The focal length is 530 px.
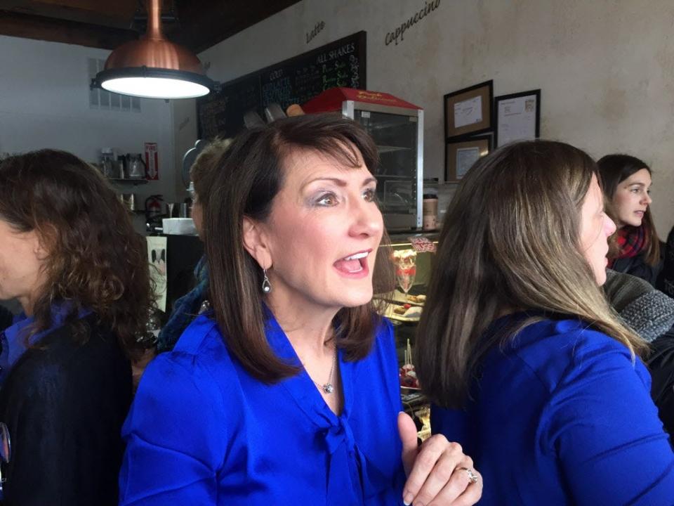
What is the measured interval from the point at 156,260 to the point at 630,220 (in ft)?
8.86

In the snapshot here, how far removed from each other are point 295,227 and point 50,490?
0.79m

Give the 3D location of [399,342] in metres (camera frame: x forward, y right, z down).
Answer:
(2.65, 0.32, 0.45)

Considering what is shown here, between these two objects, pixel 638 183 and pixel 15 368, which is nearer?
pixel 15 368

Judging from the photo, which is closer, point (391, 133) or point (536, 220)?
point (536, 220)

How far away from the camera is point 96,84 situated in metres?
3.00

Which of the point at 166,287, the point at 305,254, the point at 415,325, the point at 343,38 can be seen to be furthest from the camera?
the point at 343,38

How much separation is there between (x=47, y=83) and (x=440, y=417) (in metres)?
6.62

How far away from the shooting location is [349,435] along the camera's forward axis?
1.16 metres

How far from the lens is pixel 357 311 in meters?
1.42

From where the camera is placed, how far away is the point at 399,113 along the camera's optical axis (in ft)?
10.7

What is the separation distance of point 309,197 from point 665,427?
125cm

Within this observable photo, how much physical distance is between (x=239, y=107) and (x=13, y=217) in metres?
4.95

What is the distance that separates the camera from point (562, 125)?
324 centimetres

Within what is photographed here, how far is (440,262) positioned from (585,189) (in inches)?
15.3

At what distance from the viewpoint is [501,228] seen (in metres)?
1.22

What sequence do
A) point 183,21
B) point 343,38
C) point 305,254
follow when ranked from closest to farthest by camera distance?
1. point 305,254
2. point 343,38
3. point 183,21

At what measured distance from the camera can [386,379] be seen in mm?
1400

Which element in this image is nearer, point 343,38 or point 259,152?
point 259,152

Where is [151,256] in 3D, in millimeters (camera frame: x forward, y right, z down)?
(3250, -1143, 24)

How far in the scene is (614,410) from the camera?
0.96 m

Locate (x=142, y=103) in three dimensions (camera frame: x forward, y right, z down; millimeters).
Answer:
(7055, -2604, -1994)

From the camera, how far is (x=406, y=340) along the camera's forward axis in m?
2.64
